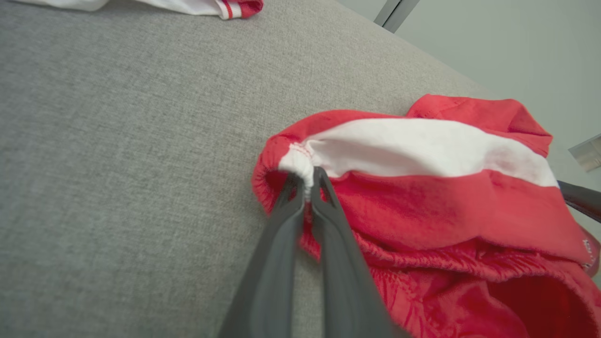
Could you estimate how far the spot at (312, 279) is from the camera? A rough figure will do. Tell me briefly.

The camera is 4 inches from the spot at (312, 279).

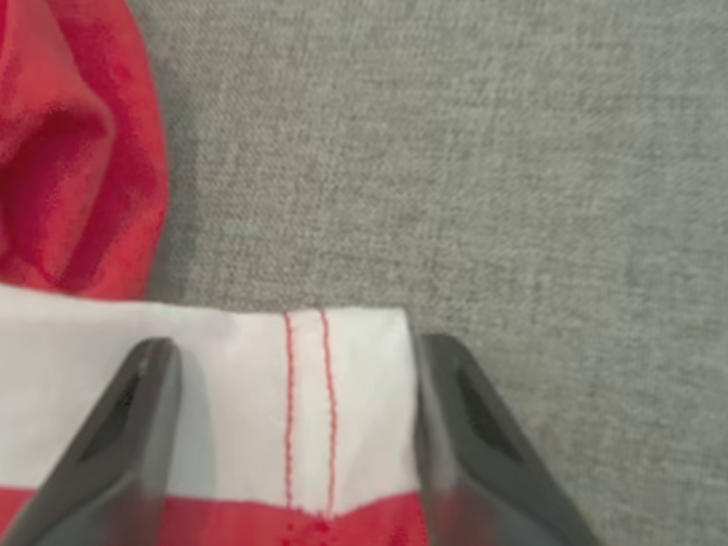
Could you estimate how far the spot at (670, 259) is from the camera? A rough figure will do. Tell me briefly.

The camera is 4 inches from the spot at (670, 259).

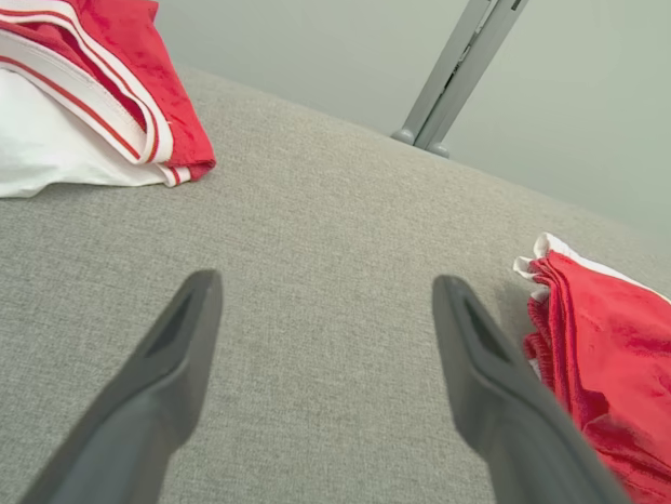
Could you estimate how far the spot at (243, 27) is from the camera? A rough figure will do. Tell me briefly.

The camera is 30 inches from the spot at (243, 27).

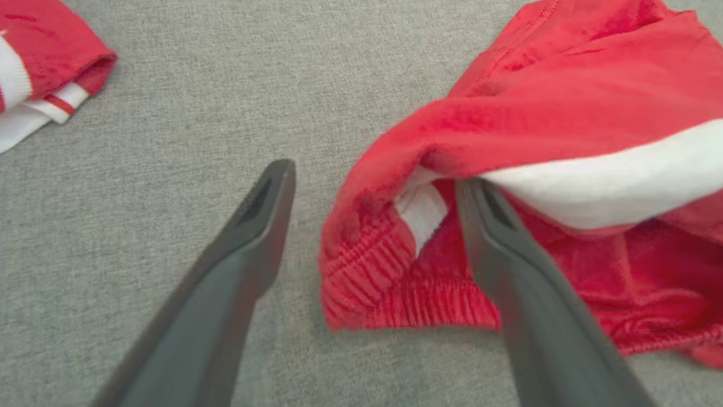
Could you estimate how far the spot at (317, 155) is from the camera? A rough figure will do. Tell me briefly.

The camera is 7 inches from the spot at (317, 155).

